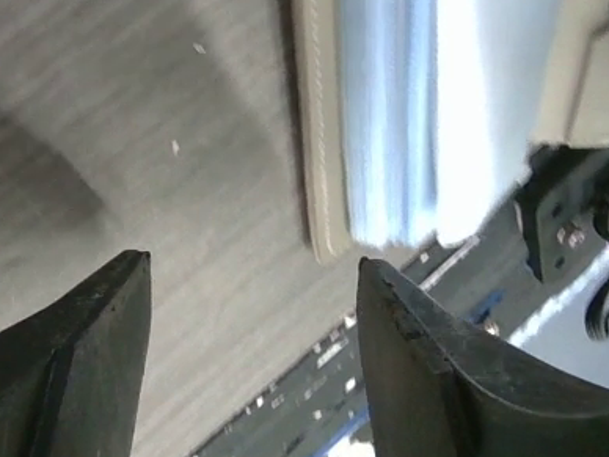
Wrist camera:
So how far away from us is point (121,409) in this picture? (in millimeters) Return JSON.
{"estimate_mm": 116}
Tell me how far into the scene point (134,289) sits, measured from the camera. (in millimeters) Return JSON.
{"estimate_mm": 125}
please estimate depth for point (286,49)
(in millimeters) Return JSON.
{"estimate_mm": 153}
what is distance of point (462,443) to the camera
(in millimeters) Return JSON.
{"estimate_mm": 73}
